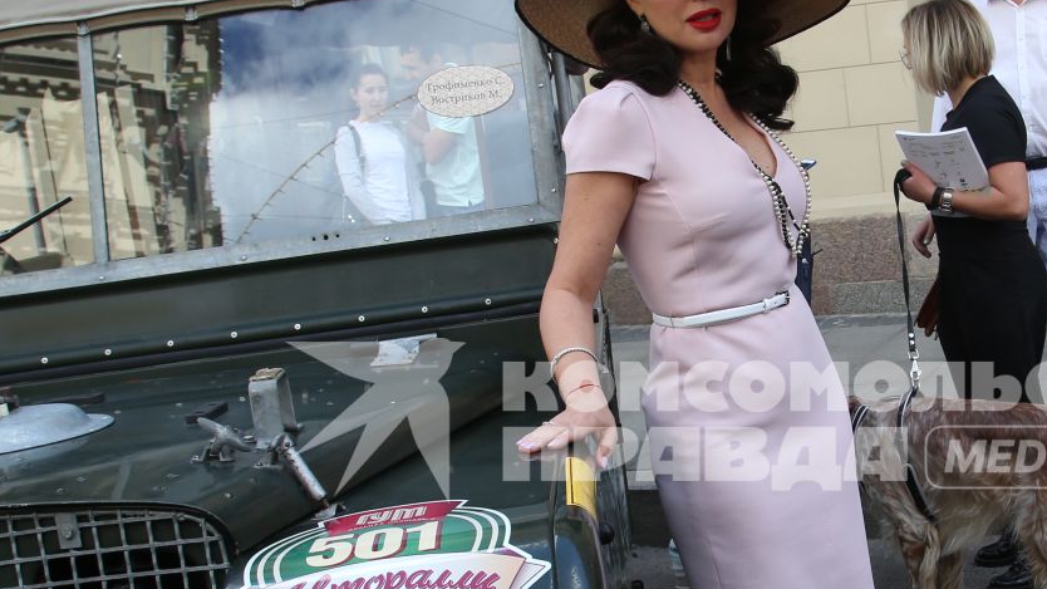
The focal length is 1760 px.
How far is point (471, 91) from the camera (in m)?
3.832
